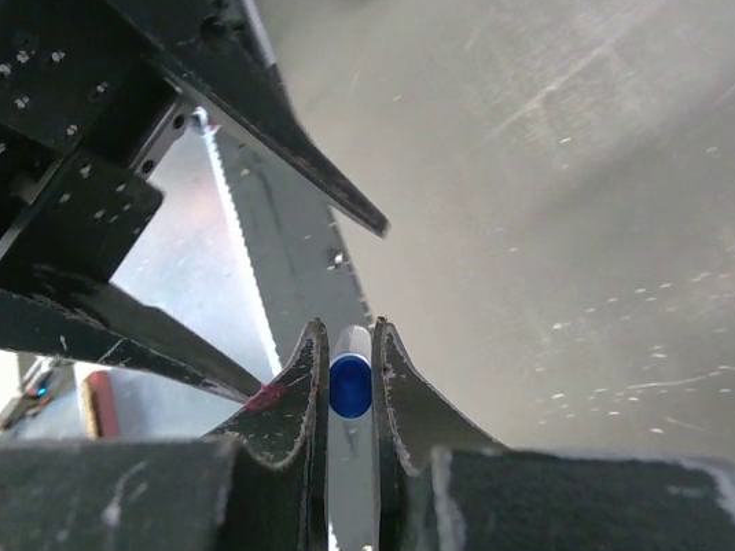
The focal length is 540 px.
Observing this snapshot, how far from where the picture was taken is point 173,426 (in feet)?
2.04

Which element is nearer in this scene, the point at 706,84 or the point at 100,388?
the point at 706,84

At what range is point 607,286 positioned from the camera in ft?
0.99

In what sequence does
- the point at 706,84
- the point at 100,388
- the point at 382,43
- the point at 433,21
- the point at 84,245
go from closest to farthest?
the point at 84,245
the point at 706,84
the point at 433,21
the point at 382,43
the point at 100,388

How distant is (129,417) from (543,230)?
0.59 meters

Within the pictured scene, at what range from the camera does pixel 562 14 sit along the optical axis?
12.60 inches

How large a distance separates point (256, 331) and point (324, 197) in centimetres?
37.1

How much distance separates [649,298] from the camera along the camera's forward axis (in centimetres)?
28.8

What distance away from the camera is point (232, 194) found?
0.55 m

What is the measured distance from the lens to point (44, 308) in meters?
0.14

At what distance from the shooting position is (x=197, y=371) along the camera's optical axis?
0.17 metres

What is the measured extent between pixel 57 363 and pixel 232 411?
1.561 feet

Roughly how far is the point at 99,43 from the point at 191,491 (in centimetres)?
14.3

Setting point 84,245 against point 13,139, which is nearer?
point 13,139

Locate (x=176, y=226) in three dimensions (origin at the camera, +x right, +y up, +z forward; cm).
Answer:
(-22.3, 5.8, 62.7)

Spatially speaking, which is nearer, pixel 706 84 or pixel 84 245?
pixel 84 245

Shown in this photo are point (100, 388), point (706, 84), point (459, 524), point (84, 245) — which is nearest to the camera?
point (459, 524)

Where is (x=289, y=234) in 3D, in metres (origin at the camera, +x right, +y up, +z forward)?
(-0.071, 0.038, 0.490)

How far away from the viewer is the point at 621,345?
0.30m

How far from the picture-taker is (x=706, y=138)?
0.881 ft

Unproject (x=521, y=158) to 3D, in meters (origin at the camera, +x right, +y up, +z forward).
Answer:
(0.098, 0.074, 0.338)

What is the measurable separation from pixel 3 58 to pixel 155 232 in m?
0.57

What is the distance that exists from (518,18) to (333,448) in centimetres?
34.5
